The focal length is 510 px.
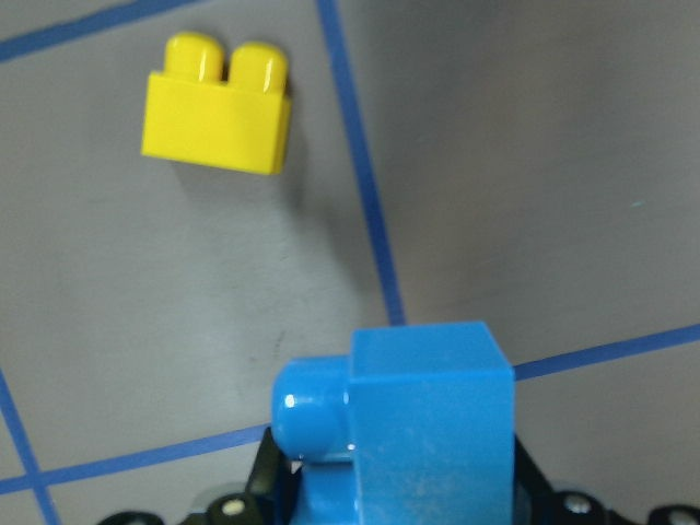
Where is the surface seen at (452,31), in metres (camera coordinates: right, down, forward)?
(0.052, -0.121, 0.263)

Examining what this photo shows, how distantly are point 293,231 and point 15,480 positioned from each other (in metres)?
0.242

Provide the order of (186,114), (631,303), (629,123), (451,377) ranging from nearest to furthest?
(451,377)
(186,114)
(629,123)
(631,303)

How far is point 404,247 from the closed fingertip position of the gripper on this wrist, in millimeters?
145

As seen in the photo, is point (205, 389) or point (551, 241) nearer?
point (551, 241)

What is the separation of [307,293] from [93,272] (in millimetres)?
124

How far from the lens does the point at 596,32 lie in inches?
10.32

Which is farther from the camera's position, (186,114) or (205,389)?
(205,389)

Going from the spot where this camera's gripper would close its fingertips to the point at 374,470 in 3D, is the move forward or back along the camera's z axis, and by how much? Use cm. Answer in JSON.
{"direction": "back", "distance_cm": 4.0}

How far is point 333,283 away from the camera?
0.959 ft

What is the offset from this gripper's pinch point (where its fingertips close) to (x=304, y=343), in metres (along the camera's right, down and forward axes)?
(-0.041, -0.010, 0.140)

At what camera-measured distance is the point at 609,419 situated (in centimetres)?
30.8

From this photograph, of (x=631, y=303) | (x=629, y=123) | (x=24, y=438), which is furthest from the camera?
(x=24, y=438)

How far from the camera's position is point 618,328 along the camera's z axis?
0.970ft

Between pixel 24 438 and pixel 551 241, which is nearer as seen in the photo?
pixel 551 241

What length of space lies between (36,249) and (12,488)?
15.9 cm

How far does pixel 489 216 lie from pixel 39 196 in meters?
0.252

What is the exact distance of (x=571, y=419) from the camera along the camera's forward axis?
0.308m

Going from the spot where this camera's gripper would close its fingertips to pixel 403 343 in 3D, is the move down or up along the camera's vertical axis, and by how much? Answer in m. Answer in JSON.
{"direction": "up", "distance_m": 0.037}

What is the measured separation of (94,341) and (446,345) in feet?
0.819

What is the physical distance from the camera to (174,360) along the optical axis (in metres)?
0.303

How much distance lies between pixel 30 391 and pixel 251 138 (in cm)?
21.0

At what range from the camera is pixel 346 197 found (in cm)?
28.2

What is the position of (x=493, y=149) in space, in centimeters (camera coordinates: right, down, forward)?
(7.7, -6.3, 27.5)

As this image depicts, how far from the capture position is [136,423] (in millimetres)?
312

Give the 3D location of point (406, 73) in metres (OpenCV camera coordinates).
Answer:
(0.028, -0.101, 0.268)

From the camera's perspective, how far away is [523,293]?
0.958ft
